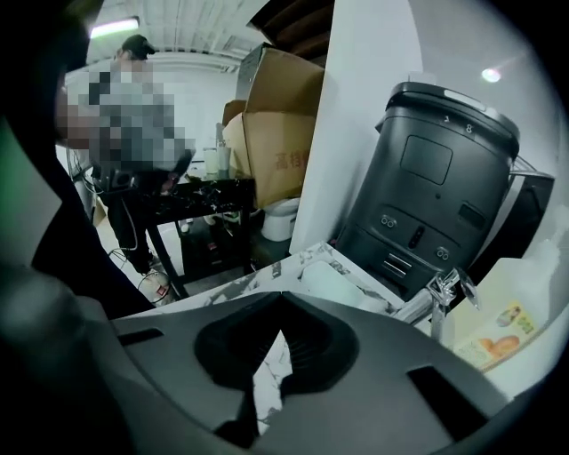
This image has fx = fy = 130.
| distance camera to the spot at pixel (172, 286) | 689 millimetres |
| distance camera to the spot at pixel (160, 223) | 416 millimetres |
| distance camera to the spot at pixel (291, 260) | 254 millimetres |
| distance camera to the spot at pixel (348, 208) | 867 millimetres |
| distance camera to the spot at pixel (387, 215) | 419 millimetres |
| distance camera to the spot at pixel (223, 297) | 169 millimetres |
